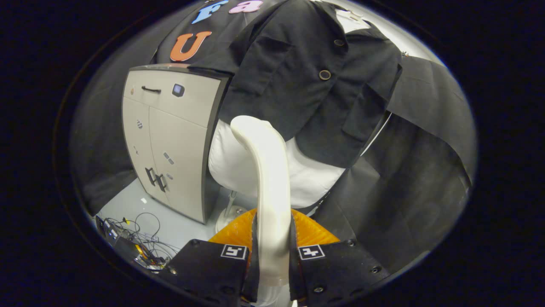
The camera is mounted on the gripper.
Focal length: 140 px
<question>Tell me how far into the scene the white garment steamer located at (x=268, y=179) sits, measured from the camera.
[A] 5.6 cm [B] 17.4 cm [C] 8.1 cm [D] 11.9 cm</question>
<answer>[D] 11.9 cm</answer>
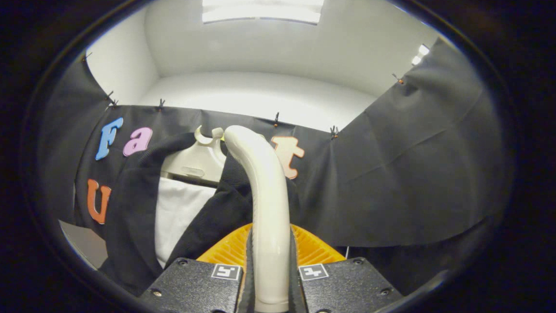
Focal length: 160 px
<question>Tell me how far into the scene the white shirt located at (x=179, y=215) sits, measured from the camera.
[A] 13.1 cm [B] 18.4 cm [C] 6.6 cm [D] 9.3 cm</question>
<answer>[B] 18.4 cm</answer>
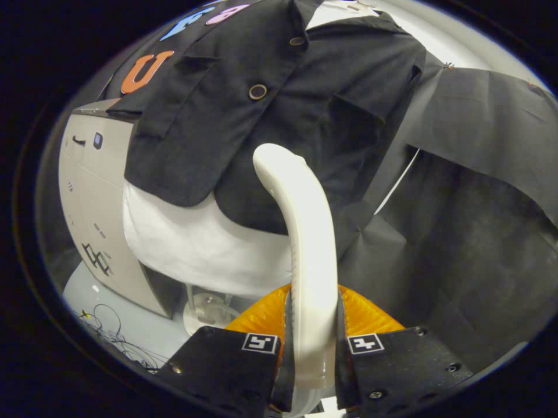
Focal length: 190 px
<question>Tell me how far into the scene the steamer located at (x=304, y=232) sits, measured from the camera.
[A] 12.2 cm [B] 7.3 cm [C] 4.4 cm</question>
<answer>[A] 12.2 cm</answer>
